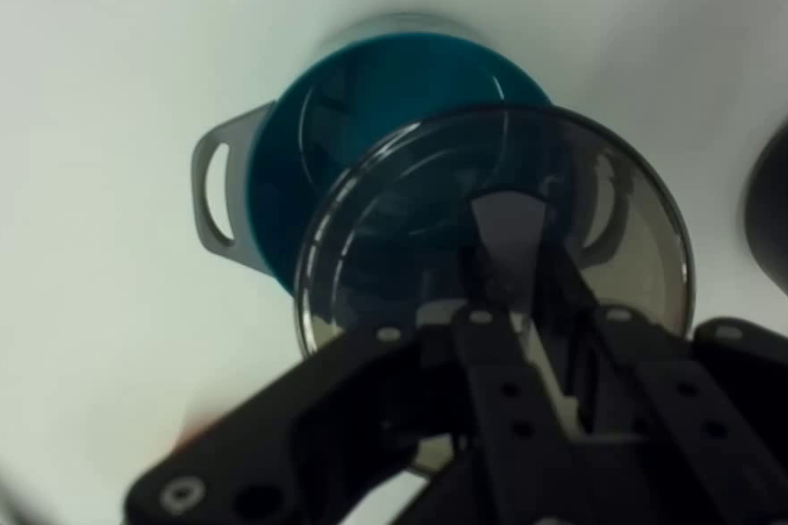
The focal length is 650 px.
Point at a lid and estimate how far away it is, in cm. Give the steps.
Pixel: (495, 183)
Endpoints: (306, 233), (678, 215)
Size in pixels = √((678 − 306)² + (233 − 215)²) = 372 px
Real size ≈ 10.6 cm
Depth = focal length × real size / size in pixels = 650 × 10.6 / 372 = 18.5 cm
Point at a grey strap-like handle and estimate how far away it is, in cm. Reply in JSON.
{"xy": [233, 135], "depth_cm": 21.5}
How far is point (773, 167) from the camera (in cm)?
28.6
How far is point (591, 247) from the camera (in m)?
0.19
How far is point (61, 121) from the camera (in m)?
0.29
